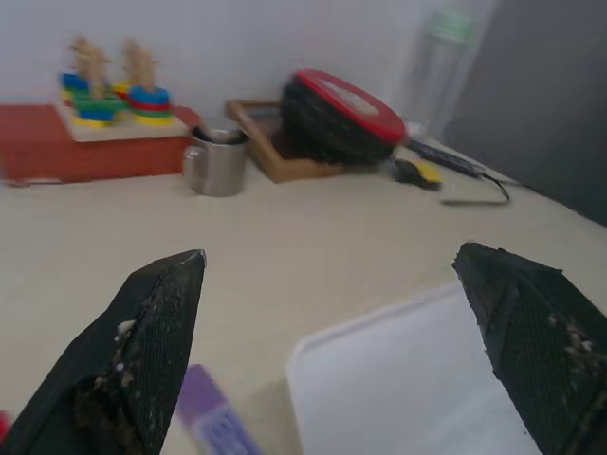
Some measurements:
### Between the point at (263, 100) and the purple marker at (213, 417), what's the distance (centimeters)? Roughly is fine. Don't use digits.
Fifty-seven centimetres.

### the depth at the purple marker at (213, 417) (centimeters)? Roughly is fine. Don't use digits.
Twenty-three centimetres.

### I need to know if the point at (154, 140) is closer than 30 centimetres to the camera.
No.

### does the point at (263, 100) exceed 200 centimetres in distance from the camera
No.

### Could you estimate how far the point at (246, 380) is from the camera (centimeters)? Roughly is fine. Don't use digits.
Twenty-five centimetres.

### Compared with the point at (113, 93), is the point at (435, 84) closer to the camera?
No.

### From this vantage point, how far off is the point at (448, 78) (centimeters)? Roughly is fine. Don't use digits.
Ninety centimetres.

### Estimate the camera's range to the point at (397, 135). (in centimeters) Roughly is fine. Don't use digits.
Fifty-nine centimetres.

